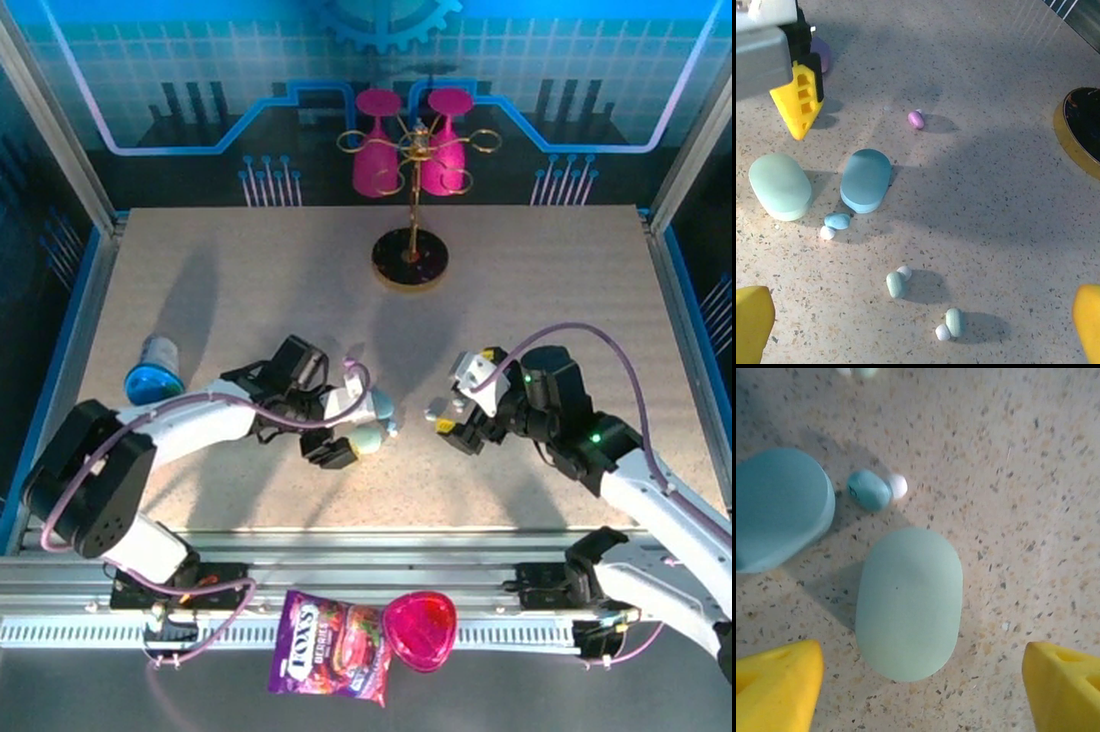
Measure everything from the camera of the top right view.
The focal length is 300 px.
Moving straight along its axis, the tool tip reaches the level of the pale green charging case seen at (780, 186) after 15.1cm.
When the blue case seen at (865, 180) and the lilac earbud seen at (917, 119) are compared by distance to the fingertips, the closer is the blue case.
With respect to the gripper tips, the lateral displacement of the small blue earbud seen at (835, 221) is 7.0cm to the left.
